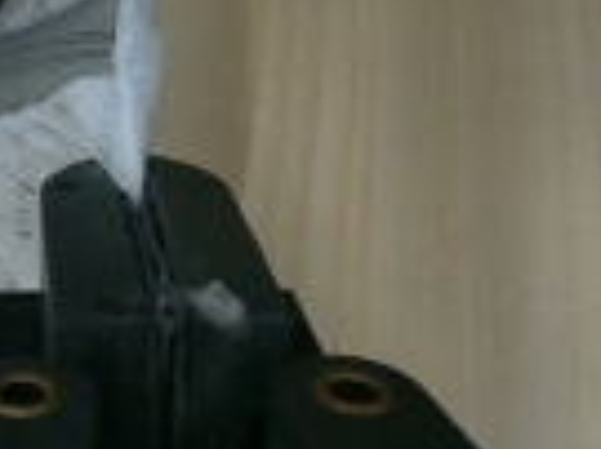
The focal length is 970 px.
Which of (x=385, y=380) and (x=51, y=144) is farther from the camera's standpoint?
(x=51, y=144)

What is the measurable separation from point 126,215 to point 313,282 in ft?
0.132

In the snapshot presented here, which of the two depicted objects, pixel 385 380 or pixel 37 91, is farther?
pixel 37 91

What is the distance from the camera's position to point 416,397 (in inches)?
2.86

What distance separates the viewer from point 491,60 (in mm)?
151

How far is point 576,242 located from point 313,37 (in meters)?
0.046

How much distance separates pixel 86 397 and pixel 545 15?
11.1 centimetres

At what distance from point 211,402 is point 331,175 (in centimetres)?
6.4

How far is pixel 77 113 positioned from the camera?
12.1 cm

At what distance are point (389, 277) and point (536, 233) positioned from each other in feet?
0.069

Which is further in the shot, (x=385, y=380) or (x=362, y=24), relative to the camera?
(x=362, y=24)

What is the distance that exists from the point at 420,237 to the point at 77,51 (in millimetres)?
52

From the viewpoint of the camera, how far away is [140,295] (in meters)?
0.079

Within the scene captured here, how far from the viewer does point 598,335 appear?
0.431ft

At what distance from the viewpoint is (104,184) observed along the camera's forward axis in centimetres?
9.9

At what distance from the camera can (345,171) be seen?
0.451ft

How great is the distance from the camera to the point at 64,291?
7.9 cm

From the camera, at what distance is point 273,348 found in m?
0.078

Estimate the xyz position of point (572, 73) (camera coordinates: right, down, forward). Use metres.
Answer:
(0.038, -0.022, 0.153)

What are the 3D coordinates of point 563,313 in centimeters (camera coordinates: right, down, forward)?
(3.1, 1.1, 13.2)

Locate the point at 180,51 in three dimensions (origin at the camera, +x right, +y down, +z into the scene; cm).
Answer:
(-1.8, -2.6, 14.3)
